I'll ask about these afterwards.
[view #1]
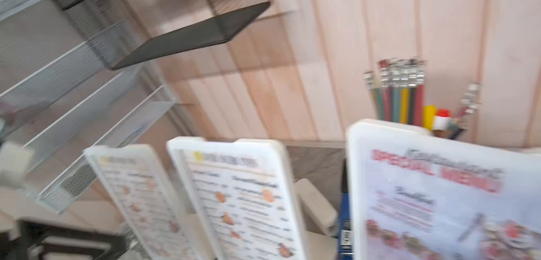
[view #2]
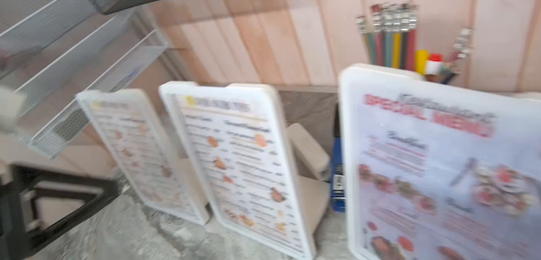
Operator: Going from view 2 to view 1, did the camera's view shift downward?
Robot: No.
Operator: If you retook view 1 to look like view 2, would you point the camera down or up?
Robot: Down.
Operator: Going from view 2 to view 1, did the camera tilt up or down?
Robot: Up.
